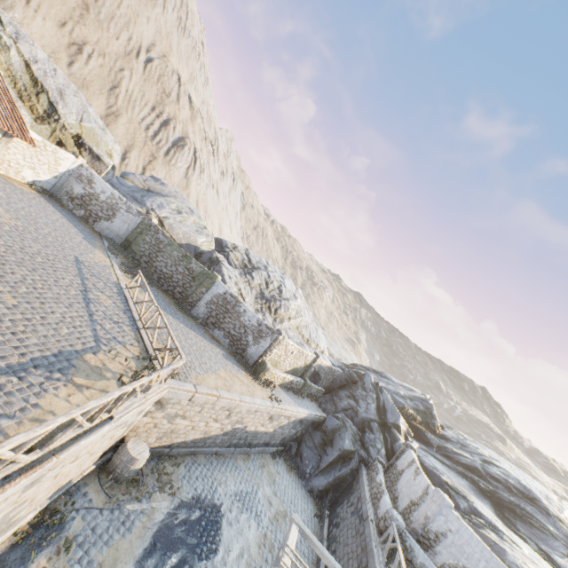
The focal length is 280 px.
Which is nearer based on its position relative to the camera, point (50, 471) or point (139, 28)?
point (50, 471)

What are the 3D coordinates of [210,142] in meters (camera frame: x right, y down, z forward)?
(-16.58, -32.06, 64.31)

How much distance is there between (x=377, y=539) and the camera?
468 inches

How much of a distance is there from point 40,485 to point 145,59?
61651mm

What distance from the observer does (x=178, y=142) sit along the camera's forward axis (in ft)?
154

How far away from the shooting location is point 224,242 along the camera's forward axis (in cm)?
2859

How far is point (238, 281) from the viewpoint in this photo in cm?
2361

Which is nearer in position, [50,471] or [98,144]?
[50,471]

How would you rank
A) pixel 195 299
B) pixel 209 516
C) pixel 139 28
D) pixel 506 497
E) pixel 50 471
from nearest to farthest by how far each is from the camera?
pixel 50 471 → pixel 209 516 → pixel 195 299 → pixel 506 497 → pixel 139 28

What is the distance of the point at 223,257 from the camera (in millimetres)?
26109

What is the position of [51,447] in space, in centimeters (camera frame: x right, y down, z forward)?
(-461, 325, 564)

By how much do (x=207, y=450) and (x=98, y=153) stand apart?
2133 cm

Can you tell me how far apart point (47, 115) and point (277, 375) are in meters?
23.1

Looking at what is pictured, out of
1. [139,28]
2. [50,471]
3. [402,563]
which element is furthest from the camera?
[139,28]

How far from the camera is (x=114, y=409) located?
24.3 ft

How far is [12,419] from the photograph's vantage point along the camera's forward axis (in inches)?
227

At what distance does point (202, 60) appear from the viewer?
71.2 m

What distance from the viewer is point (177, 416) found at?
11.6 metres

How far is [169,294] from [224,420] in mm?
9591

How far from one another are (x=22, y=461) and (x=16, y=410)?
1.46 metres

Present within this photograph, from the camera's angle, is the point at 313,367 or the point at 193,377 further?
the point at 313,367

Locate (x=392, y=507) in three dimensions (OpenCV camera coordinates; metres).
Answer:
(5.31, 10.90, 13.88)

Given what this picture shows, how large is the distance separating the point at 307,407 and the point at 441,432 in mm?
16843
